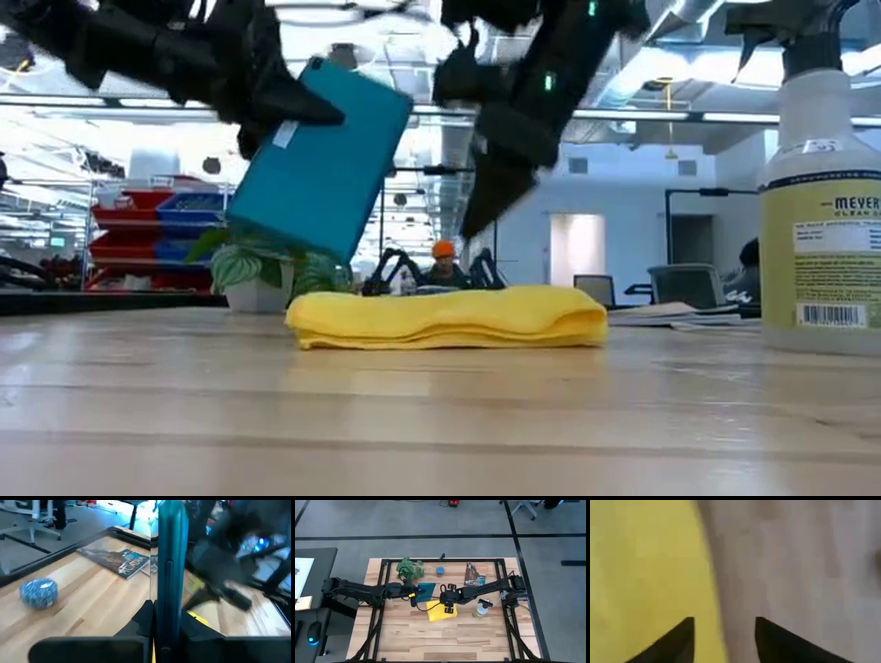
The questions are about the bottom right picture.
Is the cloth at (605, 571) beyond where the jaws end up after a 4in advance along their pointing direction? No.
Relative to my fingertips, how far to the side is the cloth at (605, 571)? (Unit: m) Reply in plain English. With respect to the gripper tips, the lateral displacement of the cloth at (605, 571) is 0.097m to the left.
